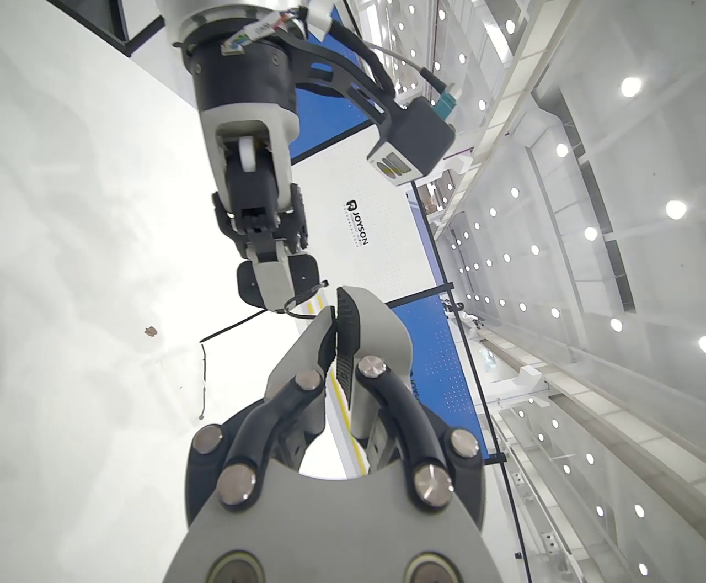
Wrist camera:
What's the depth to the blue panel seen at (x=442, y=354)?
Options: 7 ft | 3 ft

7 ft

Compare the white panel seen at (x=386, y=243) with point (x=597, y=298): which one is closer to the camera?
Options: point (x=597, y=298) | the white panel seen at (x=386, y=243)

the white panel seen at (x=386, y=243)

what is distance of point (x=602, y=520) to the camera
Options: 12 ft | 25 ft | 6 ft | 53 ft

12 ft

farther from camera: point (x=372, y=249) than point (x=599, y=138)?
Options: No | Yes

No

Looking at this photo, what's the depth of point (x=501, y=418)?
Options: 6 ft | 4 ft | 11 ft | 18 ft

18 ft

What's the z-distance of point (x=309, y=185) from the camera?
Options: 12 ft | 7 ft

7 ft

